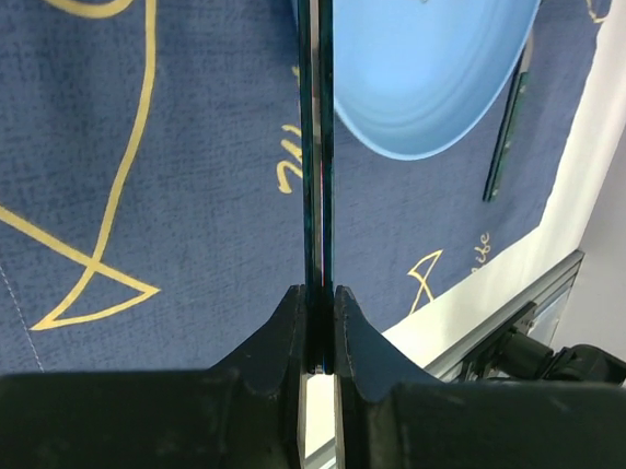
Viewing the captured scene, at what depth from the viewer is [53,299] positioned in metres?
0.163

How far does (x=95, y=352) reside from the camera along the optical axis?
0.603 ft

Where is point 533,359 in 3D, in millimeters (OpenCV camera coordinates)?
(292, 165, 555)

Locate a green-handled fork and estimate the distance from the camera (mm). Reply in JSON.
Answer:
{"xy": [317, 176], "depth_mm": 109}

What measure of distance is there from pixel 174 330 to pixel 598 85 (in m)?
0.525

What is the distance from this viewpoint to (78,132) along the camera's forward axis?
0.484ft

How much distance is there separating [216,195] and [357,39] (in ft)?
0.342

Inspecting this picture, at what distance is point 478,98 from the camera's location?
0.904 feet

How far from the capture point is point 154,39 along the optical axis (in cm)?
15.3

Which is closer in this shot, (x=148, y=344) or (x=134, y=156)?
(x=134, y=156)

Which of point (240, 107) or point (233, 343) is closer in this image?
point (240, 107)

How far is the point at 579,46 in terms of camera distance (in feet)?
1.302

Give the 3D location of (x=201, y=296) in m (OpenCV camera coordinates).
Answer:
(-0.055, 0.031, 0.211)

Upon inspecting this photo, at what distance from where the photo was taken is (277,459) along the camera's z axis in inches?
2.55

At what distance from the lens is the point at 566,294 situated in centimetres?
80.4

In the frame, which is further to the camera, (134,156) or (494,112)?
(494,112)

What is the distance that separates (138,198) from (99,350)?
7.0 cm

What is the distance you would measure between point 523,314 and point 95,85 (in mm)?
634
